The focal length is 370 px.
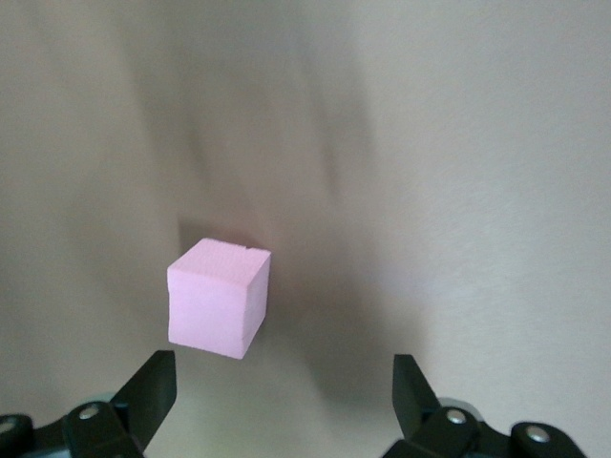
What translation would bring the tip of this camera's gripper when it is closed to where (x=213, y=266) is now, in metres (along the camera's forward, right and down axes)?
(0.092, -0.055, -0.039)

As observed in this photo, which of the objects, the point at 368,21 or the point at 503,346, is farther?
the point at 503,346

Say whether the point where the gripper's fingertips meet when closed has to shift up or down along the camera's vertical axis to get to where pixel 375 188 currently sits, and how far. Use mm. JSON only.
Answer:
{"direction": "up", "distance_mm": 95}

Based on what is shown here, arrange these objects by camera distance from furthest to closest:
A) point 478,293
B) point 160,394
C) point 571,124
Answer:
1. point 478,293
2. point 571,124
3. point 160,394

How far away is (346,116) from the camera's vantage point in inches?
10.09

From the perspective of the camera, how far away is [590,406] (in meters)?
0.294

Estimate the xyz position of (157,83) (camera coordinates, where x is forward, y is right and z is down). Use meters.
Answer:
(0.273, -0.112, -0.111)

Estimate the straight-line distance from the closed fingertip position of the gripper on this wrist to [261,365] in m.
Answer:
0.190

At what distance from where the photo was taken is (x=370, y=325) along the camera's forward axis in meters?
0.307

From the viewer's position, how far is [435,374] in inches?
12.24

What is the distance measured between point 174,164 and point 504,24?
24.6 centimetres

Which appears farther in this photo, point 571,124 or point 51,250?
point 51,250

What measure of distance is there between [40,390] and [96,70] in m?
0.350

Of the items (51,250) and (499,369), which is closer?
(499,369)

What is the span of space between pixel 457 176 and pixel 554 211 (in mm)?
69

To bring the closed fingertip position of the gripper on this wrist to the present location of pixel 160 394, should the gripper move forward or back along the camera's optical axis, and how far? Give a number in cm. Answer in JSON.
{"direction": "back", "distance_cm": 2.8}

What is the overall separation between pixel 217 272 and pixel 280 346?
0.115 m

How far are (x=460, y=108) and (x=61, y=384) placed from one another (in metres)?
0.466

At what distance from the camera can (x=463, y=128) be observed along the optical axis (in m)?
0.245

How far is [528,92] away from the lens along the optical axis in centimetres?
23.1

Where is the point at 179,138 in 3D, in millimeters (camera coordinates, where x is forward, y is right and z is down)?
(283, -99, -72)

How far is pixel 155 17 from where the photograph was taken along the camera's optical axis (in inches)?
10.14

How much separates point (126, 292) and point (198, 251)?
118mm

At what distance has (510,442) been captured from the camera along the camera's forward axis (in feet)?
0.330

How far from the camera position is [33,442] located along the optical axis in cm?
9.8

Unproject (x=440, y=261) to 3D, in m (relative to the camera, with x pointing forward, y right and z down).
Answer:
(0.278, 0.099, 0.022)

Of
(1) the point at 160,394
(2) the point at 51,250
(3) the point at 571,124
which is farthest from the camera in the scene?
(2) the point at 51,250
